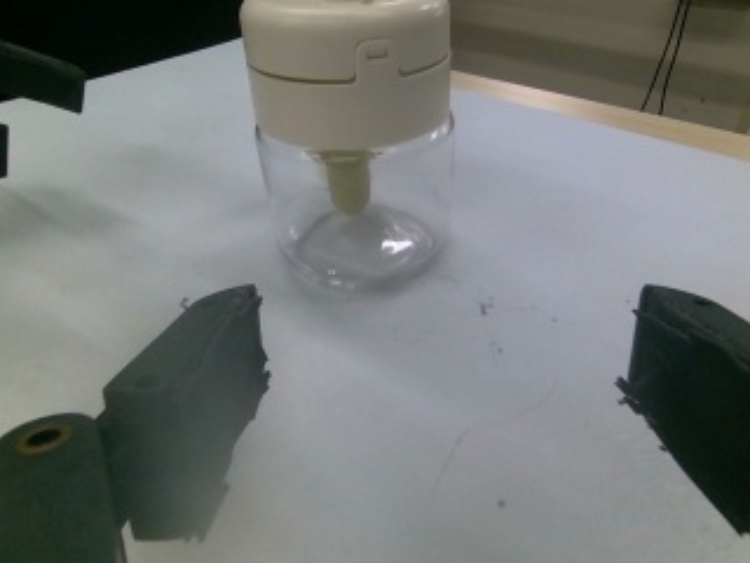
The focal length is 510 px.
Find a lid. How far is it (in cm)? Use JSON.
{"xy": [348, 57], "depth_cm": 16.6}
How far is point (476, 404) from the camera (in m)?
0.181
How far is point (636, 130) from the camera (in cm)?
42.1
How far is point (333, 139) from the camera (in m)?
0.182
